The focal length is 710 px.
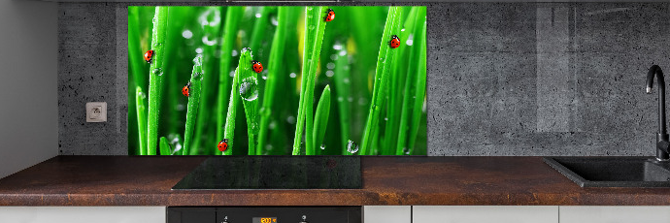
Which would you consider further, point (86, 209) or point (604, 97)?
point (604, 97)

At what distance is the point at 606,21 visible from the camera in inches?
96.8

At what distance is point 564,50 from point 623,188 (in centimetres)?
76

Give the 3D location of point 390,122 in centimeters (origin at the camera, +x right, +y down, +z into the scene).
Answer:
(20, 4, 253)

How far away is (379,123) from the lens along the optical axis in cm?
253

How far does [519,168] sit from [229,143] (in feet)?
3.37

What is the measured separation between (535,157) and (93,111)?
5.20 feet

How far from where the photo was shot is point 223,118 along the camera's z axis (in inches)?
101

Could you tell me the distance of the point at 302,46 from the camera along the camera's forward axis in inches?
98.8

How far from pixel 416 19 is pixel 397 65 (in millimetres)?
174

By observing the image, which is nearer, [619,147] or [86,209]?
[86,209]

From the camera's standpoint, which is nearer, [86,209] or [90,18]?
[86,209]

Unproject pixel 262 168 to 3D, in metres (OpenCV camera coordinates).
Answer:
(-0.23, 0.18, 2.27)

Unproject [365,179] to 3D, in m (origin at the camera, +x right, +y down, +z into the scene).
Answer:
(0.09, 0.20, 2.04)

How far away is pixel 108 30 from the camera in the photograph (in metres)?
2.55

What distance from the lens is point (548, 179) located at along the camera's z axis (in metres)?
2.01

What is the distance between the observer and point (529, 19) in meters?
2.48

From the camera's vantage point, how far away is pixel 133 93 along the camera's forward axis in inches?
101

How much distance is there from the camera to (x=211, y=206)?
187cm

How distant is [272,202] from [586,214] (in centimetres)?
82

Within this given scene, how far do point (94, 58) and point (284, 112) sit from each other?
2.33 feet
